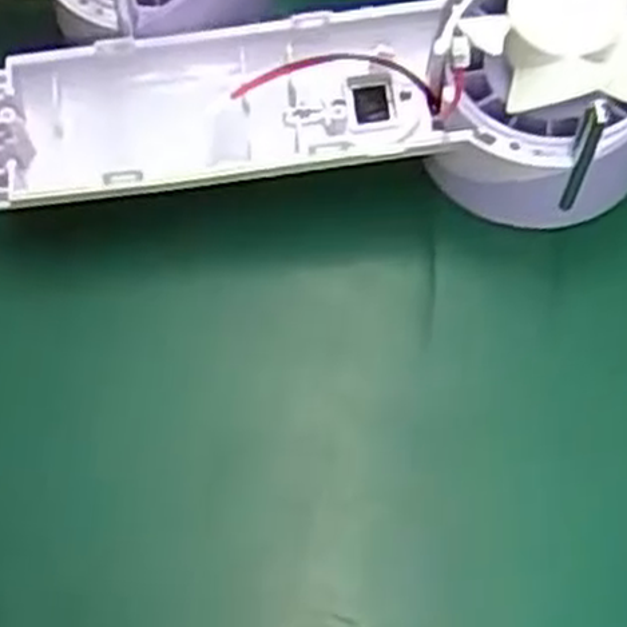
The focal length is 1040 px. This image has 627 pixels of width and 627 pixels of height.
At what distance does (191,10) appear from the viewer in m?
0.271

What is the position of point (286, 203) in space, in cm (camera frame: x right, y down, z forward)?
(-0.8, -2.9, 28.7)

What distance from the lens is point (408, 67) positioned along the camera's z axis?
0.276 metres

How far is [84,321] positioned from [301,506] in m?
0.081

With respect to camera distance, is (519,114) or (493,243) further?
(493,243)

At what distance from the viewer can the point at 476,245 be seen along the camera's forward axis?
0.927 feet

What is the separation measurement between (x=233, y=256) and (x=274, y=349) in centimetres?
3.3

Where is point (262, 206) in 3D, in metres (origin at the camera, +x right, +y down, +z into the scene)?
(-0.014, -0.029, 0.286)

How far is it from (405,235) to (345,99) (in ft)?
0.133

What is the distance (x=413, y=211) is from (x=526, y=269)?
3.4cm

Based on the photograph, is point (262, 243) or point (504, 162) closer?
point (504, 162)

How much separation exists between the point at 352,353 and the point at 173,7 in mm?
99

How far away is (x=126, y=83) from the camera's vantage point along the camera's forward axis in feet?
0.901

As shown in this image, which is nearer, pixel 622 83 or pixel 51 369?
pixel 622 83

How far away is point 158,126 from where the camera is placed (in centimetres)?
27.7

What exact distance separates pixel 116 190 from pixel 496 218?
99mm

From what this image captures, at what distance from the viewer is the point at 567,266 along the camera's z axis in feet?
0.909

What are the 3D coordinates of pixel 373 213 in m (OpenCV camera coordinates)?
(0.016, -0.027, 0.290)

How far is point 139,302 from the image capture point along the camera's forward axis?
0.929 ft

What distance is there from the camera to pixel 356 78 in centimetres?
27.4

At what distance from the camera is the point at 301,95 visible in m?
0.272
